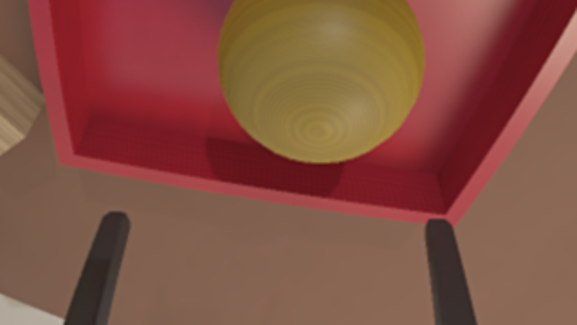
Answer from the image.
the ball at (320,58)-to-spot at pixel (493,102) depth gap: 6.3 centimetres
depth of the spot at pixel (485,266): 27.7 centimetres
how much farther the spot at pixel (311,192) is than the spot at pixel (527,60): 4.5 centimetres
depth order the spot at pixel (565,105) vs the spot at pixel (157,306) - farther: The spot at pixel (157,306)
